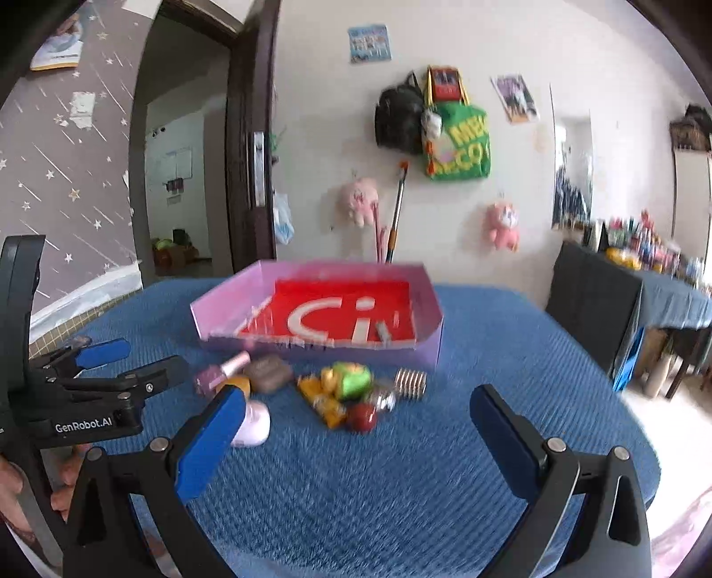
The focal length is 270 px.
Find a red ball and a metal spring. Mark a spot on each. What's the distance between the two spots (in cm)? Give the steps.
Red ball: pixel (362, 418), depth ≈ 21.3 cm
Metal spring: pixel (410, 383), depth ≈ 25.0 cm
Offset across the image ≈ 5.1 cm
Depth offset = 25.0 - 21.3 = 3.7 cm
Distance = √(offset across the image² + depth offset²) = √(5.1² + 3.7²) = 6.3 cm
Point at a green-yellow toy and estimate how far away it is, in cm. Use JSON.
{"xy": [347, 380], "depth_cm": 24.0}
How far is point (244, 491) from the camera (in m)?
0.156
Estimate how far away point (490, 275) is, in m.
1.319
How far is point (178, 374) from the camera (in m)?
0.150
